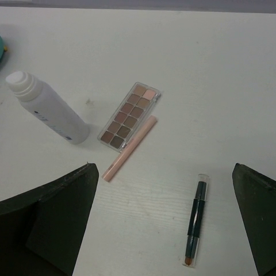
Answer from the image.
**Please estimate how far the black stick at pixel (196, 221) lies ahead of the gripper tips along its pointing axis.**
32 mm

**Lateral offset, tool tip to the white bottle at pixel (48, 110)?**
left 154 mm

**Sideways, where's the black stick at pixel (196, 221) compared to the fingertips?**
right 44 mm

